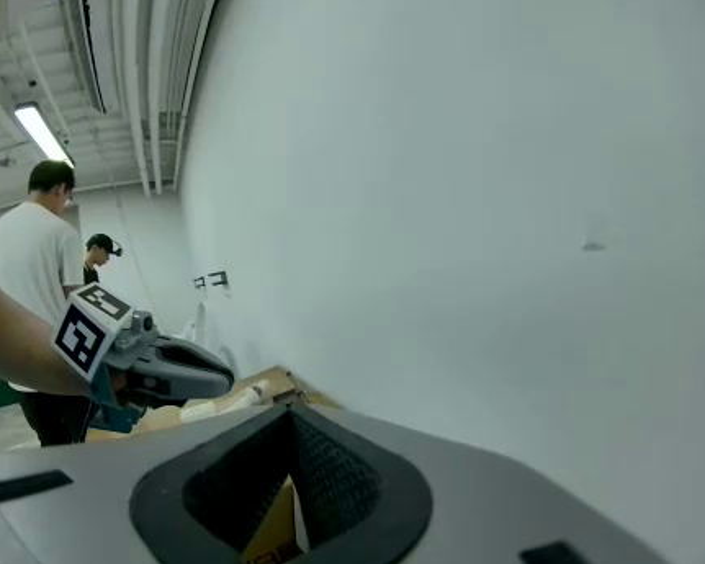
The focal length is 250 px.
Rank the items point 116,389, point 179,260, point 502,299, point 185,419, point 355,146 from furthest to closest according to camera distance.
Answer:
point 179,260 > point 185,419 > point 355,146 > point 502,299 > point 116,389

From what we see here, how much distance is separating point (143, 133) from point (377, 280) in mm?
2747

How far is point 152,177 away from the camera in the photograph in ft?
8.409

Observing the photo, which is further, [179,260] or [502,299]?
[179,260]

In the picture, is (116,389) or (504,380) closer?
(116,389)

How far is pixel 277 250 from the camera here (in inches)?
32.93

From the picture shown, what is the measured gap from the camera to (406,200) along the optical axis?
0.423 meters

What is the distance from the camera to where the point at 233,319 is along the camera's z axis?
1.586m

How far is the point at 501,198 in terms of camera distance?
0.312 m

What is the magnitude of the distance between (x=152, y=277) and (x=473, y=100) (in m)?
3.866

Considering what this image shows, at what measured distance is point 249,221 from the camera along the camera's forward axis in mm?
998

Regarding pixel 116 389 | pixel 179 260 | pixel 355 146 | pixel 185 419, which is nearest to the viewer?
pixel 116 389

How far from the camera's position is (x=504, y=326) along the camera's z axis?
13.41 inches

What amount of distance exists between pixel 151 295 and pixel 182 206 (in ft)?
4.519

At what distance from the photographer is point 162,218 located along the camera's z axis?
9.354ft

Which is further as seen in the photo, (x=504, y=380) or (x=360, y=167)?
(x=360, y=167)

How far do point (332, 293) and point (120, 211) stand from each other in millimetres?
3882

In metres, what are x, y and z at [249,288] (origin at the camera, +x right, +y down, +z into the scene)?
(-0.516, 0.034, 1.166)

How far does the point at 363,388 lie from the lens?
0.609m

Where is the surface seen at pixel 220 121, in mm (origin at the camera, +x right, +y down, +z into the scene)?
(-679, -895, 1070)

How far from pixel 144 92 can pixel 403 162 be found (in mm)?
2203

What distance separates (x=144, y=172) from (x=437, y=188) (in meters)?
3.360

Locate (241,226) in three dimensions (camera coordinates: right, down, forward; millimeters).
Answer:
(-530, -275, 1091)
